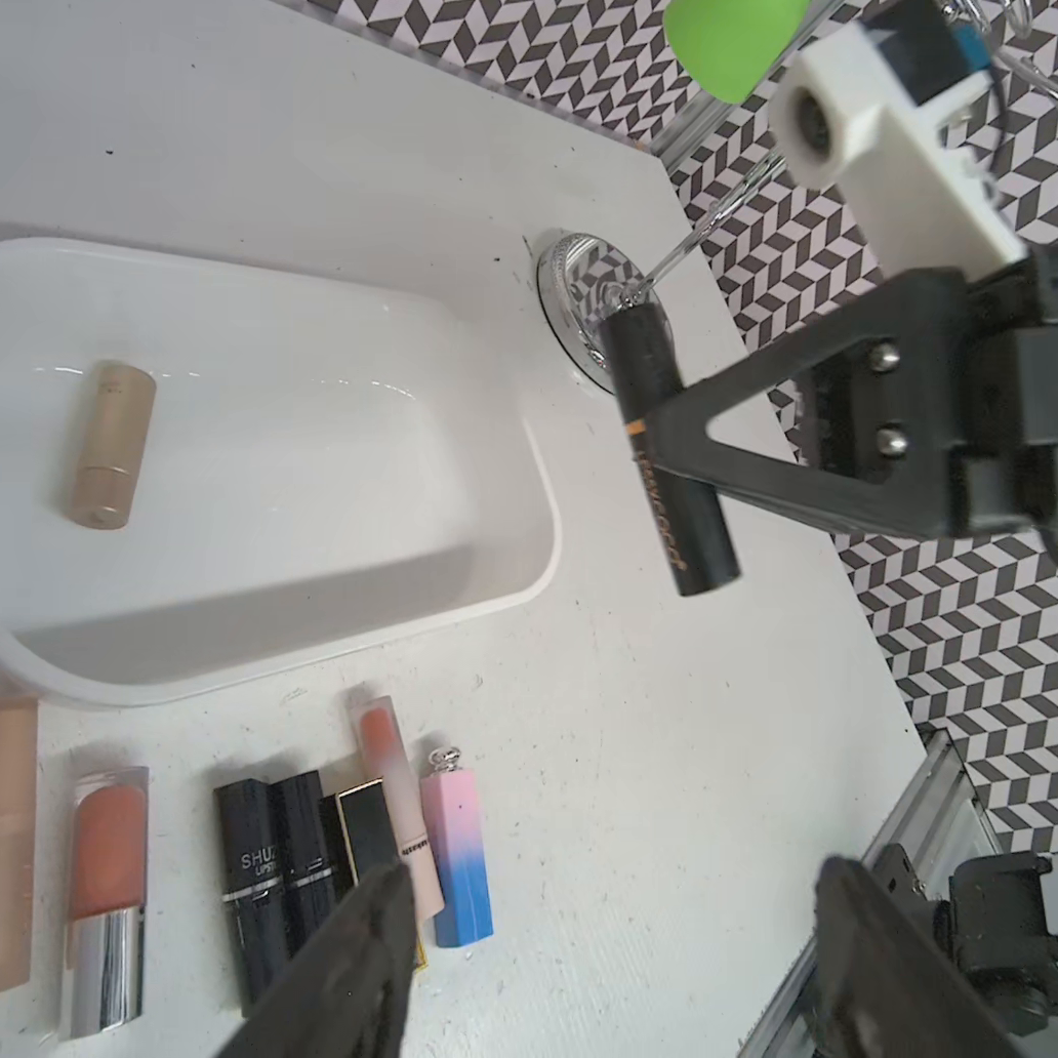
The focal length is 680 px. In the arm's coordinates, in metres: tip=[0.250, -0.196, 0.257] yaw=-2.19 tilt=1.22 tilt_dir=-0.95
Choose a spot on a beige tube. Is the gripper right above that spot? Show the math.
Beige tube: at (123, 402)
Spot straight below the gripper: (141, 964)
Offset right in the picture ≈ -0.073 m
Offset up in the picture ≈ 0.191 m
Picture right, in the arm's axes = (cos(yaw), sin(yaw)) = (cos(-2.19), sin(-2.19)) = (-0.580, -0.814)
Picture up, in the arm's axes = (-sin(yaw), cos(yaw)) = (0.814, -0.580)
Move = offset right × picture right + offset up × picture up = -0.073 × (-0.580, -0.814) + 0.191 × (0.814, -0.580) = (0.198, -0.051) m
New position = tip + move = (0.250, -0.196) + (0.198, -0.051) = (0.448, -0.247) m
Length of the move = √(0.198² + (-0.051)²) = 0.204 m
Lined up (within 0.02 m)? 0.204 ≥ 0.02, so no
